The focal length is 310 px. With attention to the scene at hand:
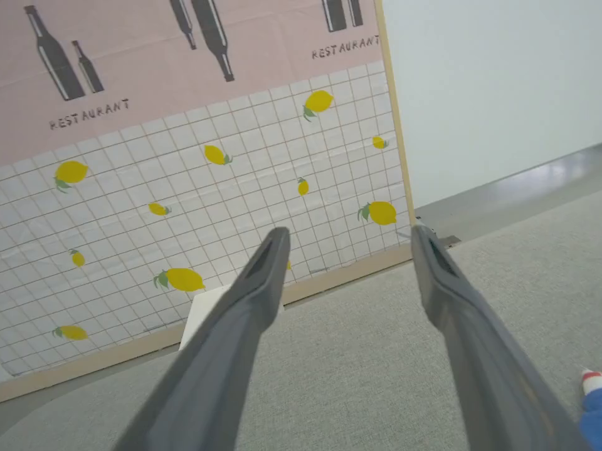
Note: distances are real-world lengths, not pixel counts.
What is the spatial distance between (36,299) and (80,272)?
0.470 ft

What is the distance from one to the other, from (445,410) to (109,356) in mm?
1019

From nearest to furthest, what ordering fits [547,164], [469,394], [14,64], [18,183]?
[469,394]
[14,64]
[18,183]
[547,164]

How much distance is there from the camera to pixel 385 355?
287 millimetres

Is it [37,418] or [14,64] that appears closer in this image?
[37,418]

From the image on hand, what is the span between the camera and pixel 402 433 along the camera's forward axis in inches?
8.79

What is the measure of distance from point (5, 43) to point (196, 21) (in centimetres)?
36.8

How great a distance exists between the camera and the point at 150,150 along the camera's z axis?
73.4cm

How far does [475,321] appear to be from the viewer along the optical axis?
0.216 ft

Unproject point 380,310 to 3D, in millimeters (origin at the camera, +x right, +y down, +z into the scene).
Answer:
(91, 96, 343)

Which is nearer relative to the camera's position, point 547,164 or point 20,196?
point 20,196

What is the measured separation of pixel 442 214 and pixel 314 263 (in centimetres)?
58.4

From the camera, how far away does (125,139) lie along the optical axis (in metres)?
0.718

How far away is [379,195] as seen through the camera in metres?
0.860

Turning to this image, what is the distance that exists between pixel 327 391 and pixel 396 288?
150mm

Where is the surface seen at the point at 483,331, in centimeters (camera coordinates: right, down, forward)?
(4.0, 2.3, 6.3)

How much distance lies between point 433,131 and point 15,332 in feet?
4.427

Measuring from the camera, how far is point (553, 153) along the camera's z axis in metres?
1.071

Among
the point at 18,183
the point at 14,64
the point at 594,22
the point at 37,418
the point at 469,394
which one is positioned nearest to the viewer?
the point at 469,394

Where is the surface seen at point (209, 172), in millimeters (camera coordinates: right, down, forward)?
(-223, -132, 774)

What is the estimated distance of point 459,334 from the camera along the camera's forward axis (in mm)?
67

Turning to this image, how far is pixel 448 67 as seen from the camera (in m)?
0.889

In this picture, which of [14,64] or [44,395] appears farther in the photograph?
[44,395]
